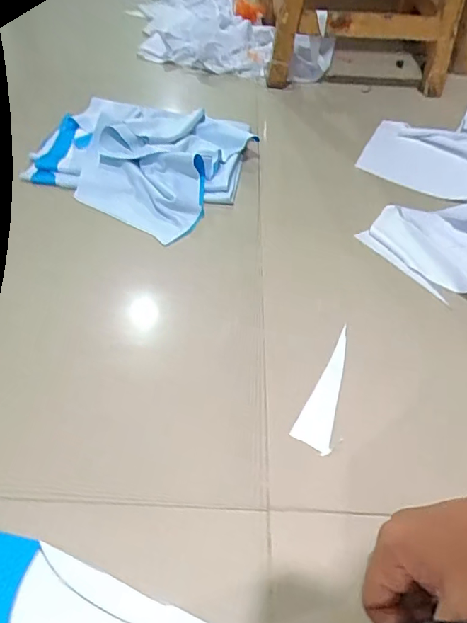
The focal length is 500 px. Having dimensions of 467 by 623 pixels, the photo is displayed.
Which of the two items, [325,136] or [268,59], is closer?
[325,136]

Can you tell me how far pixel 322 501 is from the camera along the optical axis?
1.359 ft

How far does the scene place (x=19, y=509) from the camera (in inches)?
15.26

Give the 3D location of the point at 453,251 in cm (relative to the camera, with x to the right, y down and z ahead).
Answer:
(27.7, -7.5, 63.0)

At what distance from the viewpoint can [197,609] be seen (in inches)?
13.96

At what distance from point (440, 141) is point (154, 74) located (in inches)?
21.24

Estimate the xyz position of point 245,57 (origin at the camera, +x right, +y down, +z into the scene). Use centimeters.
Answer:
(2.1, -45.9, 90.6)

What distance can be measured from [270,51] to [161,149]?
37.7 cm

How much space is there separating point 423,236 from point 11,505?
21.40 inches

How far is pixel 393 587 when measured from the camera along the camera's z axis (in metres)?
0.31

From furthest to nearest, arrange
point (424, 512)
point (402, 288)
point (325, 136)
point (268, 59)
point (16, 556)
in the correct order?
point (268, 59), point (325, 136), point (402, 288), point (16, 556), point (424, 512)

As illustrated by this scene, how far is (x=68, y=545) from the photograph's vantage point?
1.235 feet

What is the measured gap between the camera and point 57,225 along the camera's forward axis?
0.68 m

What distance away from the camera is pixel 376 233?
641mm

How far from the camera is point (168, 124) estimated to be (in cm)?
76.1

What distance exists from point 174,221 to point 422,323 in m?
0.33

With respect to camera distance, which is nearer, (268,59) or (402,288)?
(402,288)

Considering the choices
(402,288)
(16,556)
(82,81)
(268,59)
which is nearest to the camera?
(16,556)

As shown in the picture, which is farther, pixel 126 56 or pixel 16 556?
pixel 126 56

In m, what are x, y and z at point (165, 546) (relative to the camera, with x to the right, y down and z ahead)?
(-0.052, 0.179, 0.383)

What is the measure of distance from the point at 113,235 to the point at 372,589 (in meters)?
0.52

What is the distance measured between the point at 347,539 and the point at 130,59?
904 millimetres

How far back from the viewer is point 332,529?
1.321ft
